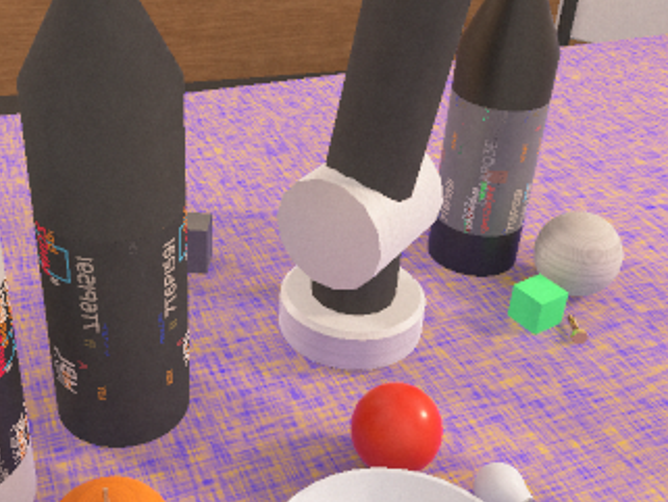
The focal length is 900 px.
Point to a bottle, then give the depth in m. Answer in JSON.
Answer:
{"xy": [109, 198], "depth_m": 0.465}

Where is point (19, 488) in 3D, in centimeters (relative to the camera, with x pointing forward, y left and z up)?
(50.1, 17.8, -13.4)

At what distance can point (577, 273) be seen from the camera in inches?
27.62

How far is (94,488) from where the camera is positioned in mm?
455

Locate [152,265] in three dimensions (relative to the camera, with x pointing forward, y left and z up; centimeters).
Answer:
(50.0, 10.2, -0.8)

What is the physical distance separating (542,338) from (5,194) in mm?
488

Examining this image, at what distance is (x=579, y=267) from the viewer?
2.294ft

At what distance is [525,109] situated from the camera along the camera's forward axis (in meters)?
0.672

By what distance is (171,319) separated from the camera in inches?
21.02

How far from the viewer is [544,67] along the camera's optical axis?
2.161 ft

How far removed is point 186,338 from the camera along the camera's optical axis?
564mm

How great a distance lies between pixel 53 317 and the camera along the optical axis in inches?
20.60
